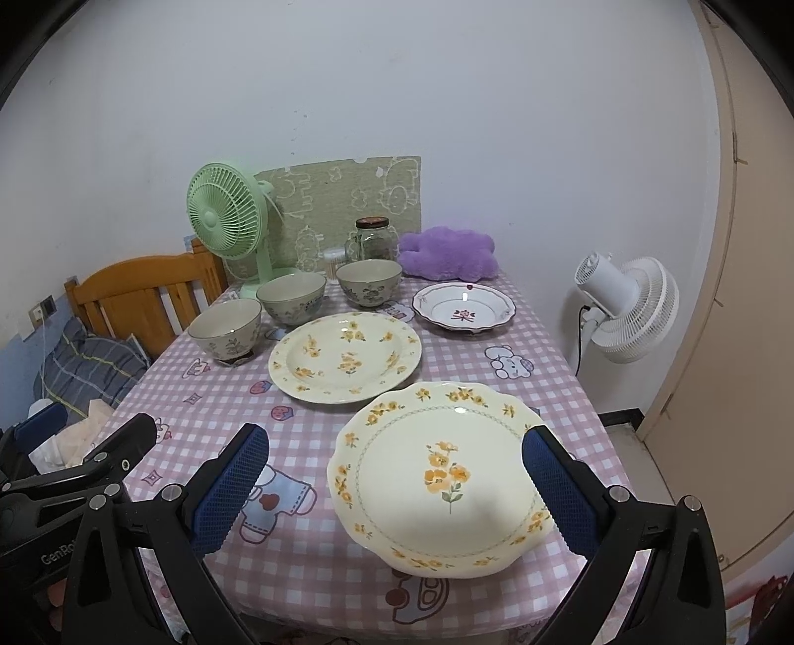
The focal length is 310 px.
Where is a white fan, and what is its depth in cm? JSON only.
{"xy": [632, 312], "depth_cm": 54.7}
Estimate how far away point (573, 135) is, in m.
0.543
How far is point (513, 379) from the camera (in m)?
0.384
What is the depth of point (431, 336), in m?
0.481
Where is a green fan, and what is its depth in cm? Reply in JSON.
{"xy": [227, 202], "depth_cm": 46.0}
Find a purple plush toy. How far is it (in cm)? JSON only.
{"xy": [434, 254], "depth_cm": 64.5}
